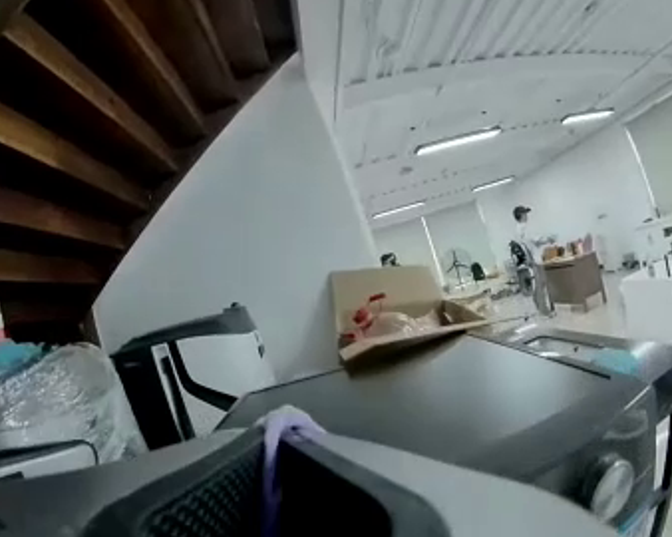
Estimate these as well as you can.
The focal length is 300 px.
Question: what's the real distance the spot at pixel (488, 148) to the spot at pixel (175, 136)
In metres, please. Answer in JSON.
Answer: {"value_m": 4.3}

Question: What's the camera's distance to the spot at pixel (175, 136) (metres)? Answer in JSON.
Answer: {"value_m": 1.4}

Question: between the spot at pixel (80, 277) and the spot at pixel (488, 148) which is further from camera
Answer in JSON.
Answer: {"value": "spot at pixel (488, 148)"}

